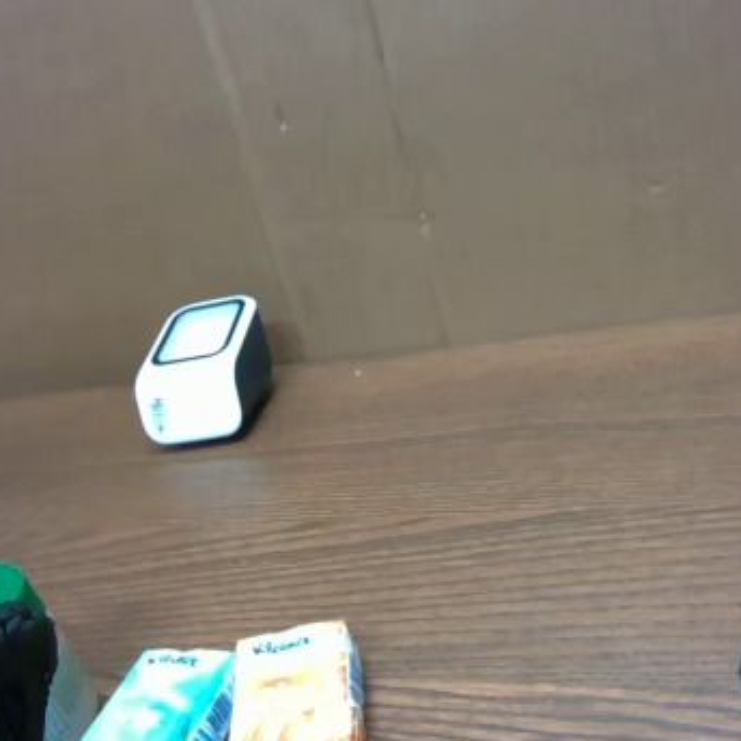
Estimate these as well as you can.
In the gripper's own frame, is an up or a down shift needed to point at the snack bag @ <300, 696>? down
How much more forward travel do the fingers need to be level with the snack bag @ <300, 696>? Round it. about 5 in
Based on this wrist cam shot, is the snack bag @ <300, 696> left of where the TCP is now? yes
